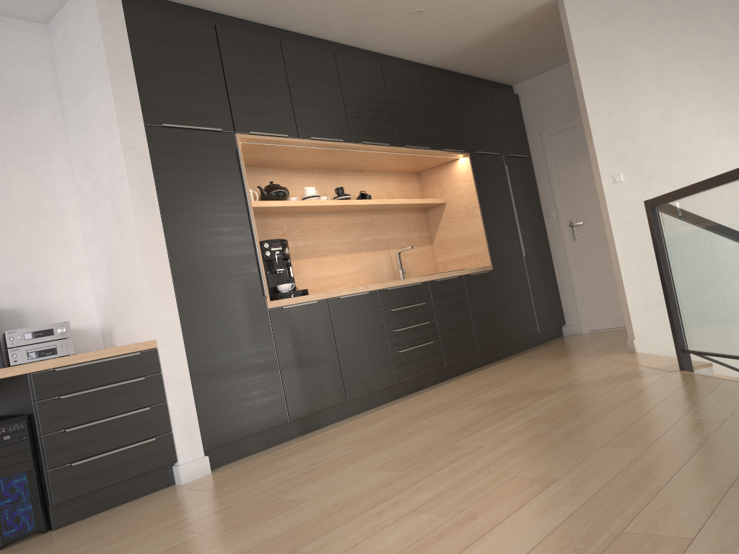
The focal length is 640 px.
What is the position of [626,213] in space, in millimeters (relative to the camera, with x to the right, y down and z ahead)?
(1883, -462, 4685)

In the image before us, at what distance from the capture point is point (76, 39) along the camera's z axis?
3547 millimetres

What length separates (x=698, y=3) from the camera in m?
4.79

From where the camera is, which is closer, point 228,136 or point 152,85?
point 152,85

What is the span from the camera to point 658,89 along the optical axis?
4.74 meters

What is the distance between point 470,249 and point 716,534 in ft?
14.5

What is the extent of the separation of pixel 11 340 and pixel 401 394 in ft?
8.51

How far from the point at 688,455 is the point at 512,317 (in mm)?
3722

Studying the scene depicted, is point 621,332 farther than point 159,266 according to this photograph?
Yes

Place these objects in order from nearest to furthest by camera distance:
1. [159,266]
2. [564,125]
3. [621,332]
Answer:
[159,266]
[621,332]
[564,125]

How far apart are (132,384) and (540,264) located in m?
4.46

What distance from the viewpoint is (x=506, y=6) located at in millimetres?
4781

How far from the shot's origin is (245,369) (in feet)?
12.0

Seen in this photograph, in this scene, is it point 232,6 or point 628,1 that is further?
point 628,1

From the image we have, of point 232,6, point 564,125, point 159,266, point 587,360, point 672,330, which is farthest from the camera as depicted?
point 564,125

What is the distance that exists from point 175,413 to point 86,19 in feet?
7.11

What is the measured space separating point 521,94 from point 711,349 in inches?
161

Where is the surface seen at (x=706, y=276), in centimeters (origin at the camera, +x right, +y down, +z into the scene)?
(174, 0, 330)

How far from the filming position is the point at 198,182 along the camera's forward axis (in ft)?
12.0

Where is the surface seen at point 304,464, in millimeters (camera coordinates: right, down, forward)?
(-323, 929, 3163)

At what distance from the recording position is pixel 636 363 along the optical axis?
417cm

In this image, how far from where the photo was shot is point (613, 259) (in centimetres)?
474

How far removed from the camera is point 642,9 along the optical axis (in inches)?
188
